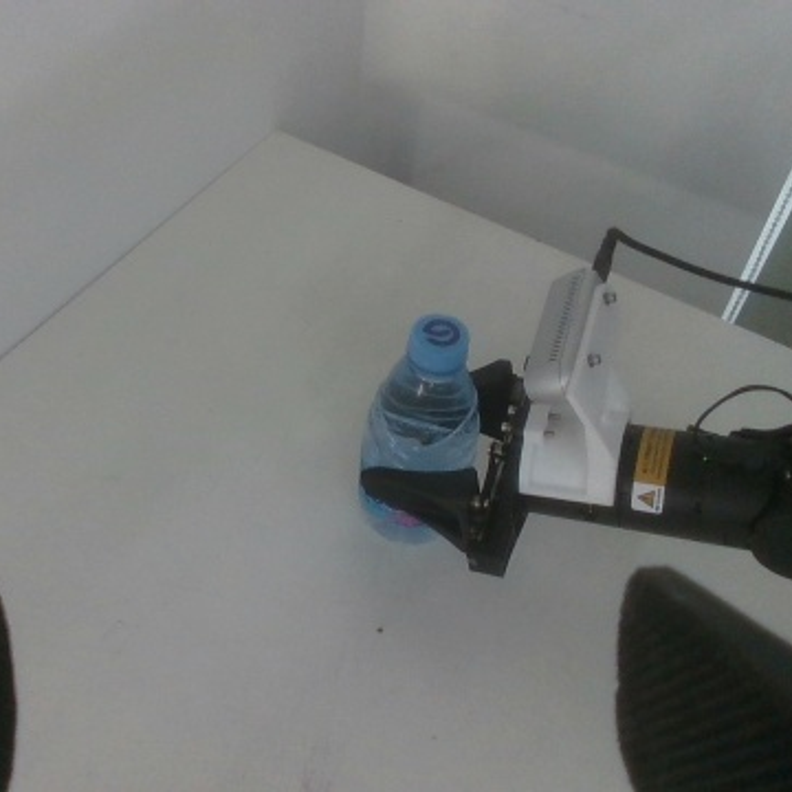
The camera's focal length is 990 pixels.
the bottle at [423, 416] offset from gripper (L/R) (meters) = 0.073 to the right
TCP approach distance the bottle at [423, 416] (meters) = 0.386
